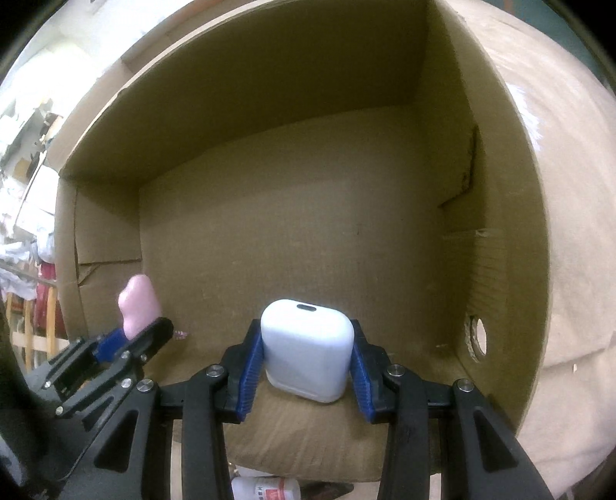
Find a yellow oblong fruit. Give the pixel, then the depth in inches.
I'd need a view that shows the yellow oblong fruit, and this one doesn't.
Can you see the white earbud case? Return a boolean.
true
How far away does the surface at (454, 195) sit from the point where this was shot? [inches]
about 4.0 in
